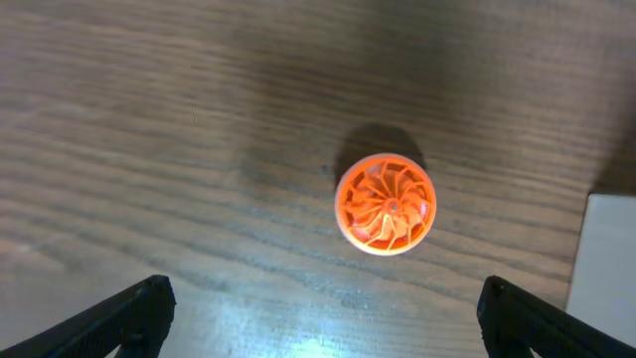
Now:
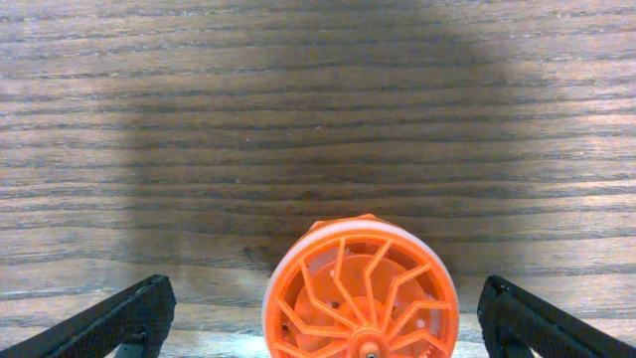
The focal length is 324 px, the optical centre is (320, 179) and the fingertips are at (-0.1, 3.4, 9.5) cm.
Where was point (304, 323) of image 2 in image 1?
[361, 195]
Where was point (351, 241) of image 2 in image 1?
[390, 162]
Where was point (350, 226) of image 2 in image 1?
[389, 155]
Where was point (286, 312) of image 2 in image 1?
[352, 191]
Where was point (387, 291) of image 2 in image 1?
[403, 188]
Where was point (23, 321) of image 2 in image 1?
[190, 179]
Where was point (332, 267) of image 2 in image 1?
[379, 173]
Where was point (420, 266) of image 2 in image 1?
[420, 181]
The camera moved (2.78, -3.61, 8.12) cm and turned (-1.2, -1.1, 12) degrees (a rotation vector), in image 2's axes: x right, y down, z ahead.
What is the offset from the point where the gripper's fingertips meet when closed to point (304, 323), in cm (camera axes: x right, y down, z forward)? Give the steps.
In image 1: (361, 195)
Lens distortion: small
Without the rotation = (361, 195) rotated by (1.2, 1.1, -12) degrees = (369, 179)
Disparity in y = 179 - 323 = -144 px
Pixels from centre = 179 - 179 = 0 px
Depth = (focal length × move down - pixels from centre × move ahead) / disparity = (324 × (-3.61) - 0 × 8.12) / (-144) = (-1169.64 - 0) / (-144) = -1169.64 / (-144) = 8.1 cm
Right of the camera = (x - centre x) × depth / focal length = (304 - 320) × 8.1 / 324 = -0.4 cm
Down from the camera = (y - centre y) × depth / focal length = (323 - 179) × 8.1 / 324 = 3.6 cm
From the fingertips = (right, down, depth) - fingertips = (-0.4, 3.6, 8.1) - (-0.1, 3.4, 9.5) = (-0.3, 0.2, -1.4) cm
Between the fingers? yes
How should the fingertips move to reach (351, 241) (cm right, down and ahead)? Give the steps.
In image 1: (390, 162)
Lens distortion: small
Without the rotation = (390, 162) rotated by (1.2, 1.1, -12) degrees = (391, 140)
Disparity in y = 140 - 241 = -101 px
Pixels from centre = 140 - 179 = -39 px
Depth = (focal length × move down - pixels from centre × move ahead) / disparity = (324 × (-3.61) - (-39) × 8.12) / (-101) = (-1169.64 - (-316.68)) / (-101) = -852.96 / (-101) = 8.4 cm
Right of the camera = (x - centre x) × depth / focal length = (351 - 320) × 8.4 / 324 = 0.8 cm
Down from the camera = (y - centre y) × depth / focal length = (241 - 179) × 8.4 / 324 = 1.6 cm
From the fingertips = (right, down, depth) - fingertips = (0.8, 1.6, 8.4) - (-0.1, 3.4, 9.5) = (0.9, -1.8, -1.1) cm
Between the fingers? no
